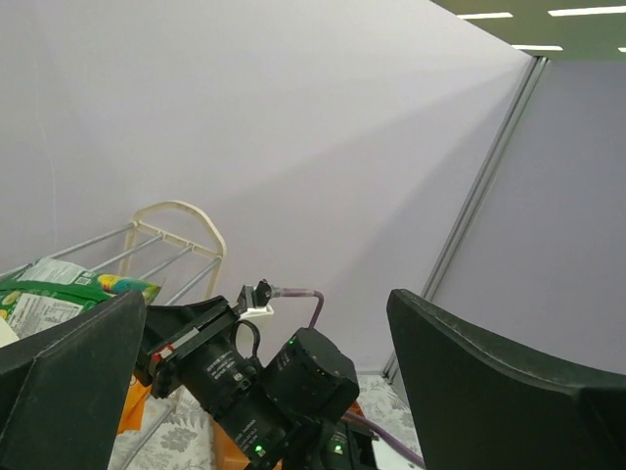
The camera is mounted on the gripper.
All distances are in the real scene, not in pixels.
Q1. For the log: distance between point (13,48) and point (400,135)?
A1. about 76.8 centimetres

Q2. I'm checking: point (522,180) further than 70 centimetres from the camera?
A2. yes

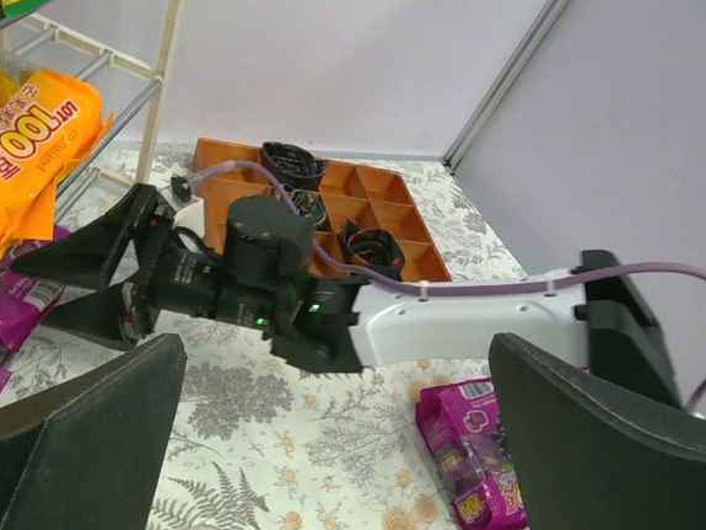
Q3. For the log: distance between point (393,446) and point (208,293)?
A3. about 29.4 centimetres

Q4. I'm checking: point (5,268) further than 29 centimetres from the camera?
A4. yes

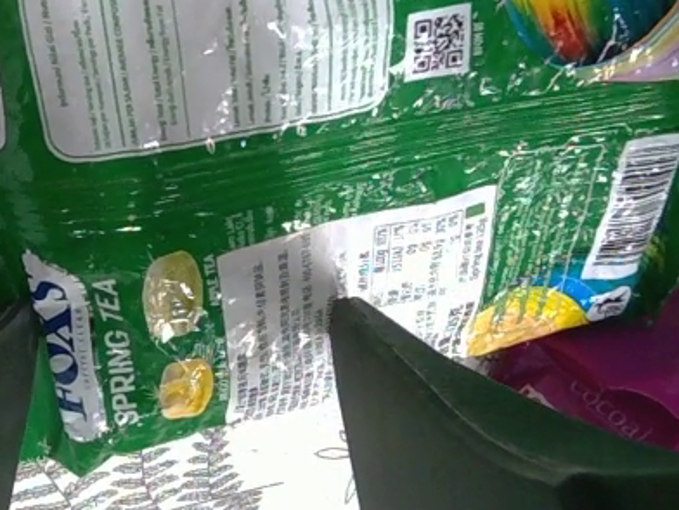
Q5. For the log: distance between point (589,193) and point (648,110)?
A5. about 1.9 centimetres

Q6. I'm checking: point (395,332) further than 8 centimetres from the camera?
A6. yes

